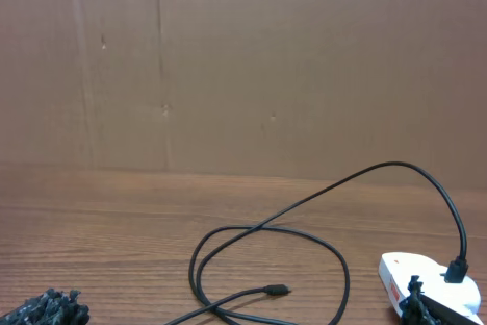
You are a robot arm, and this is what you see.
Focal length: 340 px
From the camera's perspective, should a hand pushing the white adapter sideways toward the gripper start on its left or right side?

Right.

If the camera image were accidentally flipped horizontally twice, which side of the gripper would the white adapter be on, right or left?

Right.

